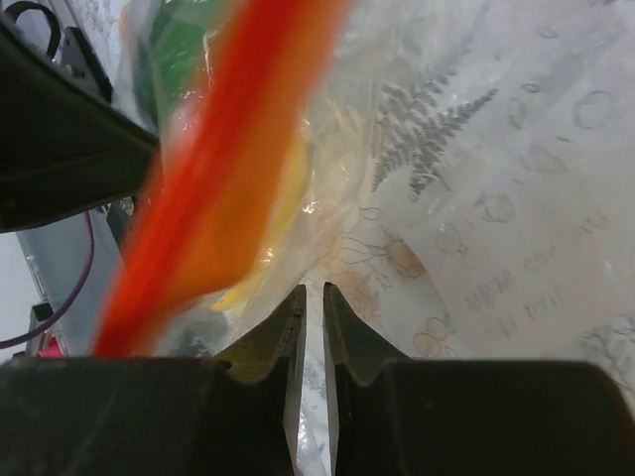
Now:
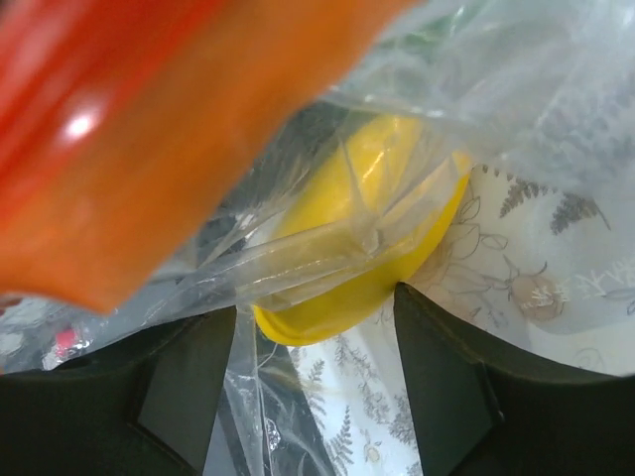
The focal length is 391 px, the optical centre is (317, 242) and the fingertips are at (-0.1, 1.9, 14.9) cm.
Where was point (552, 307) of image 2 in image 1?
[419, 266]
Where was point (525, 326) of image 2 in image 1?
[403, 285]
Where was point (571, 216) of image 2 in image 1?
[421, 184]
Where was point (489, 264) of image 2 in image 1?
[370, 234]
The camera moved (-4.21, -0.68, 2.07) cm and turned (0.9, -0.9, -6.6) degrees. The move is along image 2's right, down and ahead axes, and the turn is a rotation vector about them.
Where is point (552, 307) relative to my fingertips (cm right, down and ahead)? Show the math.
In image 1: (419, 266)
Lens distortion: small
Corrected for the turn = (419, 266) rotated by (-0.9, 0.9, 6.6) degrees = (422, 284)
Shift in x = 422 - 552 = -130 px
Pixels from centre = 422 - 317 = 105 px
Depth = (focal length * move right - pixels from centre * move ahead) / shift = (391 * (-4.21) - 105 * 2.07) / (-130) = (-1646.11 - 217.35) / (-130) = -1863.46 / (-130) = 14.3 cm
Right of the camera = (x - centre x) * depth / focal length = (552 - 317) * 14.3 / 391 = 8.6 cm
Down from the camera = (y - centre y) * depth / focal length = (307 - 242) * 14.3 / 391 = 2.4 cm
From the fingertips = (right, down, depth) - fingertips = (8.6, 2.4, 14.3) - (-0.1, 1.9, 14.9) = (8.7, 0.5, -0.6) cm
Between the fingers? no
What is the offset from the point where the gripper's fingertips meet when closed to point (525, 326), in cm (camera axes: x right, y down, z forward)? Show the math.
In image 1: (403, 285)
Lens distortion: small
Corrected for the turn = (403, 285) rotated by (-0.9, 0.9, 6.6) degrees = (404, 301)
Shift in x = 404 - 525 = -121 px
Pixels from centre = 404 - 317 = 87 px
Depth = (focal length * move right - pixels from centre * move ahead) / shift = (391 * (-4.21) - 87 * 2.07) / (-121) = (-1646.11 - 180.09) / (-121) = -1826.2 / (-121) = 15.1 cm
Right of the camera = (x - centre x) * depth / focal length = (525 - 317) * 15.1 / 391 = 8.0 cm
Down from the camera = (y - centre y) * depth / focal length = (326 - 242) * 15.1 / 391 = 3.2 cm
From the fingertips = (right, down, depth) - fingertips = (8.0, 3.2, 15.1) - (-0.1, 1.9, 14.9) = (8.1, 1.3, 0.2) cm
Between the fingers? no
